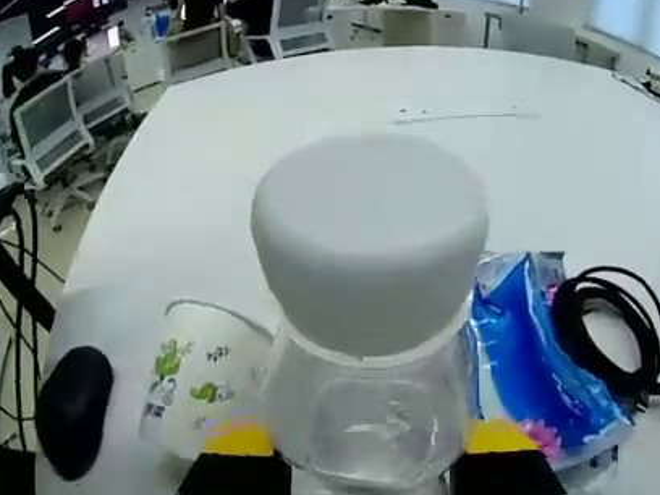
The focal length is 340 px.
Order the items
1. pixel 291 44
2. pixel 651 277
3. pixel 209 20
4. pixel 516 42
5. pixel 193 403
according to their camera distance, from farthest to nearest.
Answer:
pixel 291 44 > pixel 209 20 > pixel 516 42 > pixel 651 277 > pixel 193 403

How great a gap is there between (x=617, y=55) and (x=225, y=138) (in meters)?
2.791

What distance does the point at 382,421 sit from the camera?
2.61 inches

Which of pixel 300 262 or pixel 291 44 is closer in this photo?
pixel 300 262

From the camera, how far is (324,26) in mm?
2144

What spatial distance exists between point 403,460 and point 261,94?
0.679 m

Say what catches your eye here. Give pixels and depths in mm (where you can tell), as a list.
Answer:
- white lid (369, 241): 48 mm
- clear jar (364, 414)
- white table (490, 148): 403 mm
- printed paper cup (199, 379): 150 mm
- black mouse (75, 410)
- coiled black cable (617, 329)

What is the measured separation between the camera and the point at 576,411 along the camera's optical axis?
0.123 m

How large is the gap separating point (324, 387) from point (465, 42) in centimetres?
377.0

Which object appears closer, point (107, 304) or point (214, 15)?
point (107, 304)

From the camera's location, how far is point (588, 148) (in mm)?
413

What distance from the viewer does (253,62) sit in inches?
86.08

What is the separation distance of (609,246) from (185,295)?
0.400 meters

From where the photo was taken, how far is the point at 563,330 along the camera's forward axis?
7.20 inches

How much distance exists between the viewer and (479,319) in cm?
18.9

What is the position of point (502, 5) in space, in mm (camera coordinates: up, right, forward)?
(2496, 1611, 2475)

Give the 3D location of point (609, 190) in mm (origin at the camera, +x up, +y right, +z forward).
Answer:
(84, 355, 329)

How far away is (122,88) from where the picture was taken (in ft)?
7.184
